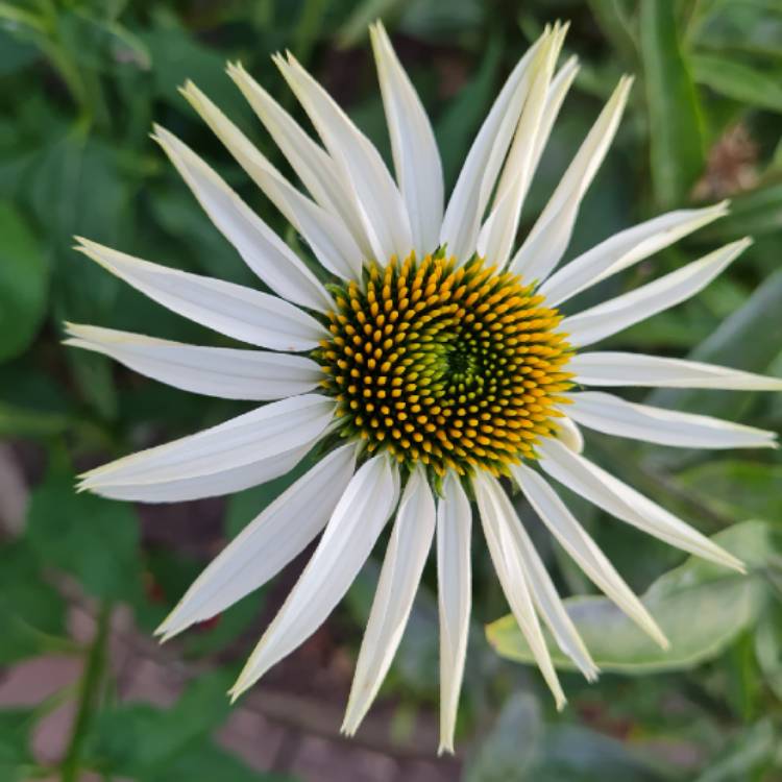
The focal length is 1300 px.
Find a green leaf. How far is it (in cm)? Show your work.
Position in the image: (674, 605)
Endpoints: (501, 655), (761, 580)
Size in the image = sqrt((761 - 501)^2 + (655 - 580)^2) = 271 px
Actual size: about 3.7 cm
Distance from the camera = focal length * actual size / size in the image = 1300 * 3.7 / 271 = 17.7 cm
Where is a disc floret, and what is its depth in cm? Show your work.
Position in the image: (445, 364)
Endpoints: (331, 331), (564, 399)
Size in the image = sqrt((564 - 331)^2 + (399 - 331)^2) = 243 px
Actual size: about 3.2 cm
Distance from the camera = focal length * actual size / size in the image = 1300 * 3.2 / 243 = 17.1 cm
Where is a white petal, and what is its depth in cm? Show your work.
Position in the image: (451, 599)
Endpoints: (451, 753), (454, 475)
Size in the image = sqrt((454 - 451)^2 + (753 - 475)^2) = 278 px
Actual size: about 3.4 cm
Distance from the camera = focal length * actual size / size in the image = 1300 * 3.4 / 278 = 15.9 cm
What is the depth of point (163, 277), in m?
0.145
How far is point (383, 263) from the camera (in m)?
0.165
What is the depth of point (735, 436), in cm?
17.1
